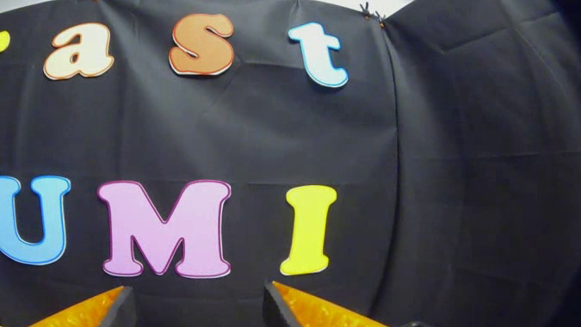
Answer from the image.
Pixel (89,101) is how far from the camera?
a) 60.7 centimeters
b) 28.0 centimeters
a
